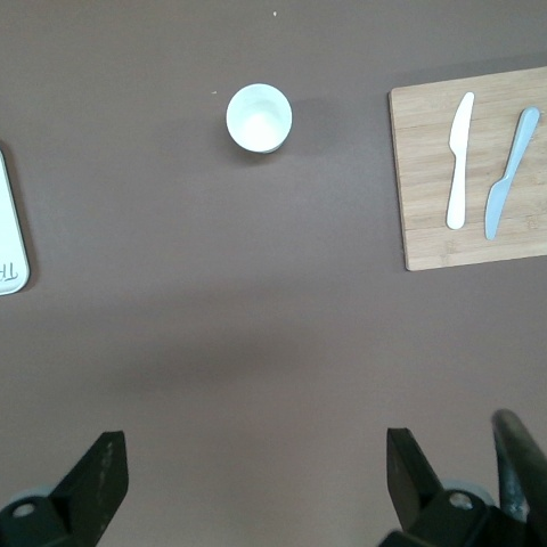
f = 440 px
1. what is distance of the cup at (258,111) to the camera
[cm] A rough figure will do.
Roughly 54 cm.
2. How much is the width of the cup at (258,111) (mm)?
I'd say 77 mm.
